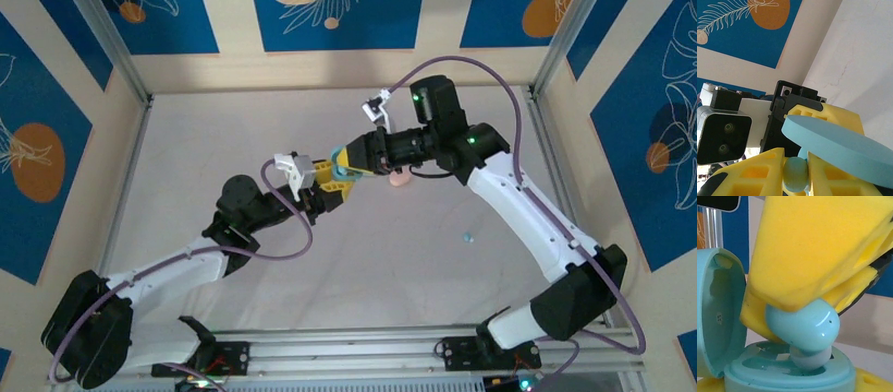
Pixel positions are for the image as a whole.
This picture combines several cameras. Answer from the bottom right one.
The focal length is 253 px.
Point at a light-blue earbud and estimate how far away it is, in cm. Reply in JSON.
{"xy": [803, 324], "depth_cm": 6.1}
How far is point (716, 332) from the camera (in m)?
0.08
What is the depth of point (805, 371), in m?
0.07
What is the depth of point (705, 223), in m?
0.79
